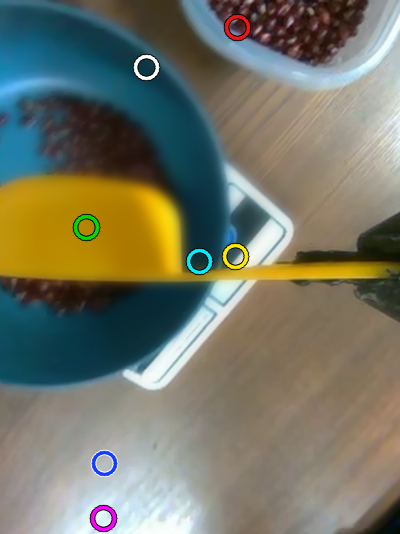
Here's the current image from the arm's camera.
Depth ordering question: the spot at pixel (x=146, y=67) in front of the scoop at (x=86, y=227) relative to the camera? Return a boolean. False
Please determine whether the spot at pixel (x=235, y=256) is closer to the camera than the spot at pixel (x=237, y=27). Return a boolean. False
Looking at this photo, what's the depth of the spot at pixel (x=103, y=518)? 371 millimeters
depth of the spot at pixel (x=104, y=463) 357 millimeters
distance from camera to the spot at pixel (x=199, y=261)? 234 millimeters
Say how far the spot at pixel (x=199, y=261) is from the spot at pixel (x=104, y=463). 210 millimeters
